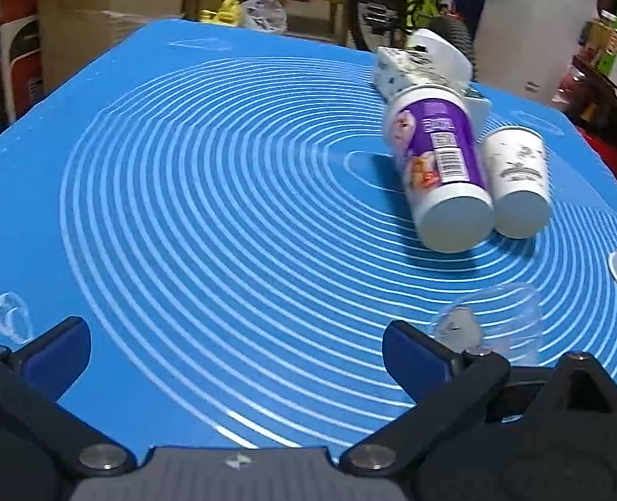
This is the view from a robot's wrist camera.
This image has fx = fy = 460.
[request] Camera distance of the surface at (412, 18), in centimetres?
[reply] About 113.0 centimetres
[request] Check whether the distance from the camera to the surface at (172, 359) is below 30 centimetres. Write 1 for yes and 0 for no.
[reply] 1
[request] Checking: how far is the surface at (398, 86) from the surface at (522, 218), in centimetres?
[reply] About 21.0 centimetres
